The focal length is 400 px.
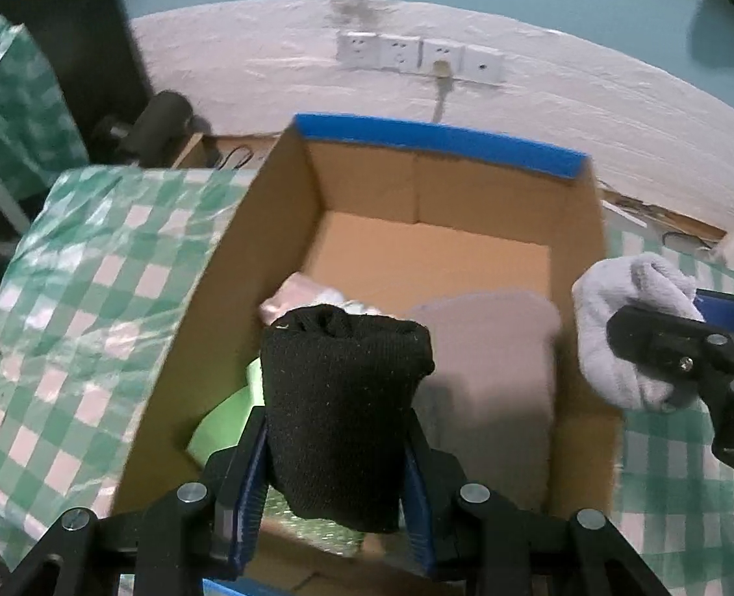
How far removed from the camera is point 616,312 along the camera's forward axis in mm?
126

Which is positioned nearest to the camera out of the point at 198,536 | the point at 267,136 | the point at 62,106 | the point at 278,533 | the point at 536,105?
the point at 198,536

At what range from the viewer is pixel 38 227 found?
345mm

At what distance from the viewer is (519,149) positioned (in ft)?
0.830

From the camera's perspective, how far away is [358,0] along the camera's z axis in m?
0.614

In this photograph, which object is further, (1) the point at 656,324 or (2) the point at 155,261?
(2) the point at 155,261

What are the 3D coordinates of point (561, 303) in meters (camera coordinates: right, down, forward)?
(0.146, 0.003, 0.274)

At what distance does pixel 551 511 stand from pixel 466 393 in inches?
3.74

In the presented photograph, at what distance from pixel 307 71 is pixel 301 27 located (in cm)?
11.1

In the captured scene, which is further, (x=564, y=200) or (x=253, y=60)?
(x=253, y=60)

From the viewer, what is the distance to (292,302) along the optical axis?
0.922ft

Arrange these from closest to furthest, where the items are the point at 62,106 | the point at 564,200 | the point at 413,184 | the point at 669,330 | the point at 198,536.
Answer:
the point at 198,536 → the point at 669,330 → the point at 564,200 → the point at 413,184 → the point at 62,106

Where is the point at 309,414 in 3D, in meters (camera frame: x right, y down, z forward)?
(-0.014, 0.030, 0.098)

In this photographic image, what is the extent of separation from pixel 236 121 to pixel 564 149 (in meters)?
0.884

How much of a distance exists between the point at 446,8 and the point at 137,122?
0.694m

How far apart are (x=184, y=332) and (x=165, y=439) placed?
2.38 inches

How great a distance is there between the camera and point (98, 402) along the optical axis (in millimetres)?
281

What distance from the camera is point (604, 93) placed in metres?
0.666

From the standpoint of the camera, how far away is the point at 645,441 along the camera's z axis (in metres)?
0.267

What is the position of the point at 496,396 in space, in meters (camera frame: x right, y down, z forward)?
(0.084, 0.062, 0.240)

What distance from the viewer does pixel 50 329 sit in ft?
1.007

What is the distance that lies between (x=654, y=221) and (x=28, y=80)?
4.411ft

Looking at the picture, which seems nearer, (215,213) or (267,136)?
(215,213)
